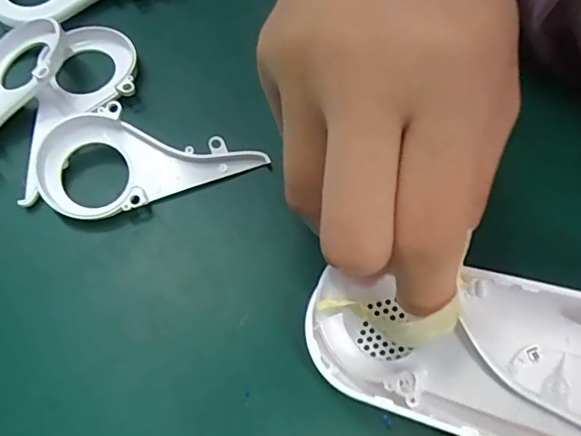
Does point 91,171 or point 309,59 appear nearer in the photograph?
point 309,59

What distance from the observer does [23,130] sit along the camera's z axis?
0.228m

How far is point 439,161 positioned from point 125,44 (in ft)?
0.601

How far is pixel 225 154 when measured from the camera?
217 mm

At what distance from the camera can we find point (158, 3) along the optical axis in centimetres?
26.4

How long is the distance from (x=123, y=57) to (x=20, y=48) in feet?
0.164

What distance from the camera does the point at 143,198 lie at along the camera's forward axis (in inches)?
8.08

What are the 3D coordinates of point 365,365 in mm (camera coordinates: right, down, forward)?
(25, 50, 172)

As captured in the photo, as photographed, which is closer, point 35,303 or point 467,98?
point 467,98

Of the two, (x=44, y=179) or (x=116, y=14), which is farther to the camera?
(x=116, y=14)

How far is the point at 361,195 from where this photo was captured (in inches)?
4.83

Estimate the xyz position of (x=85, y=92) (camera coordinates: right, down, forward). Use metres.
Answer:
(-0.096, -0.059, 0.233)

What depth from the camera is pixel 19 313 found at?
25.99 inches

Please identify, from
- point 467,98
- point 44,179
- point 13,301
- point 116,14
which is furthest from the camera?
point 13,301

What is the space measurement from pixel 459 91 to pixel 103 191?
154mm

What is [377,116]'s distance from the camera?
11.9 cm

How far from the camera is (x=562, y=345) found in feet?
0.561

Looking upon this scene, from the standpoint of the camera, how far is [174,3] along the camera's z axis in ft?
0.886

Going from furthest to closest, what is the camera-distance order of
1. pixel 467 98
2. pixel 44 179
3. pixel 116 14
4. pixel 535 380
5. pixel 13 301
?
pixel 13 301
pixel 116 14
pixel 44 179
pixel 535 380
pixel 467 98

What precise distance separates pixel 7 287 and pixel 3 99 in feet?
1.645

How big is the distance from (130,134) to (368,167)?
5.10 inches

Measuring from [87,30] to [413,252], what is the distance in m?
0.202

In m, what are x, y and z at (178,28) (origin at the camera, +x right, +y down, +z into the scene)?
(-0.063, -0.105, 0.278)
